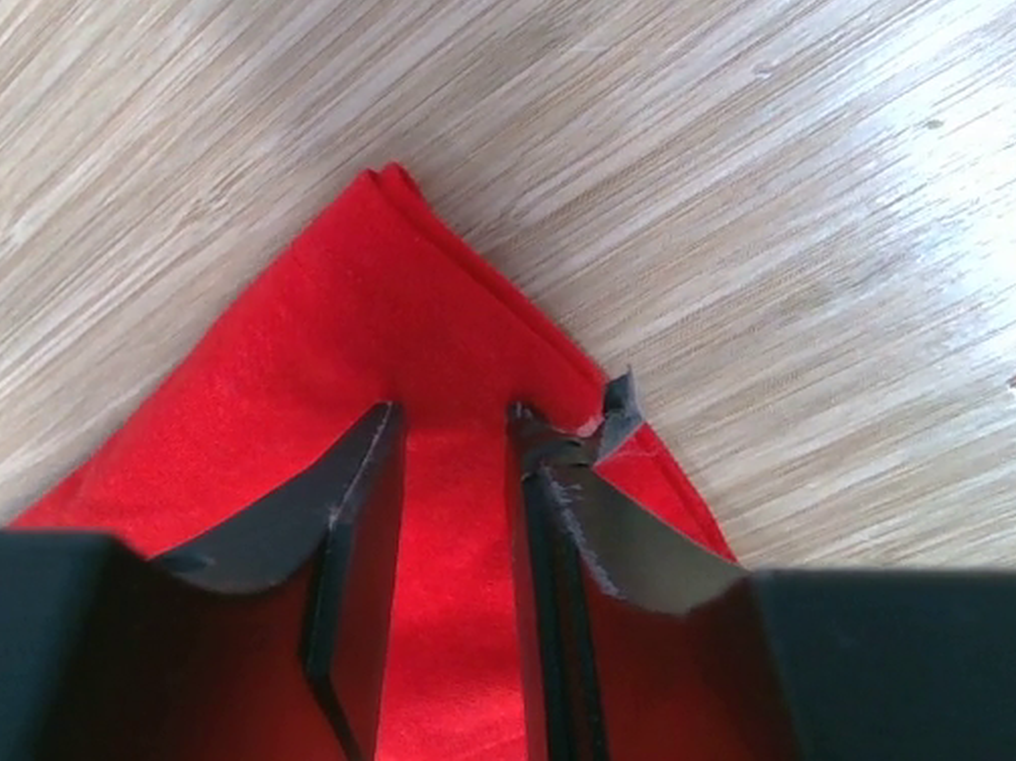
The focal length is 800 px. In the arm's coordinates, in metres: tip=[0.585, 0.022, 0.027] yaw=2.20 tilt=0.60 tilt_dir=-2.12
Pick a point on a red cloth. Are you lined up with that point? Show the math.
Red cloth: pixel (379, 306)
Going straight down, the gripper lands at: (458, 416)
Offset right in the image ≈ -0.015 m
Offset up in the image ≈ 0.022 m
Image right, in the arm's axes = (cos(yaw), sin(yaw)) = (cos(2.20), sin(2.20)) = (-0.589, 0.808)
Image up, in the arm's axes = (-sin(yaw), cos(yaw)) = (-0.808, -0.589)
Move = offset right * image right + offset up * image up = -0.015 * (-0.589, 0.808) + 0.022 * (-0.808, -0.589) = (-0.009, -0.025) m
Target = tip + move = (0.585, 0.022) + (-0.009, -0.025) = (0.576, -0.003) m
Distance to move = sqrt((-0.009)^2 + (-0.025)^2) = 0.027 m
Lined up (within 0.02 m)? 0.027 >= 0.02, so no
